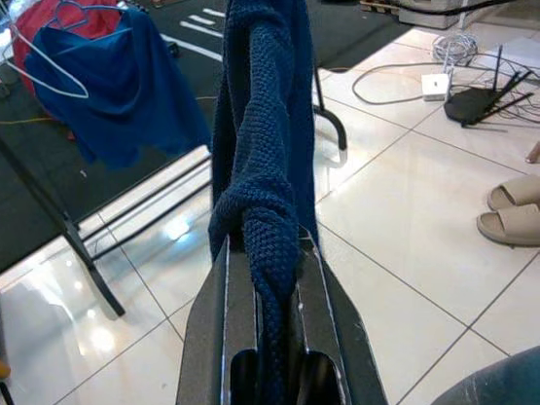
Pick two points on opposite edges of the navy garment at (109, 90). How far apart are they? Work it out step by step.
Physical size: about 40.4 cm
Opposite edges: (45, 106), (180, 73)
Apparent size = sqrt((180 - 45)^2 + (106 - 73)^2) = 139 px
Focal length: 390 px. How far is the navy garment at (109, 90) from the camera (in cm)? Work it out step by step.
Depth = focal length * physical size / apparent size = 390 * 40.4 / 139 = 113.4 cm
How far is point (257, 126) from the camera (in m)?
0.096
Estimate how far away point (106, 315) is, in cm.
118.3
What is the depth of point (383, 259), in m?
1.116
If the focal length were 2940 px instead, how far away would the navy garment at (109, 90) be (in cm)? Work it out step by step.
Depth = focal length * physical size / apparent size = 2940 * 40.4 / 139 = 854.5 cm
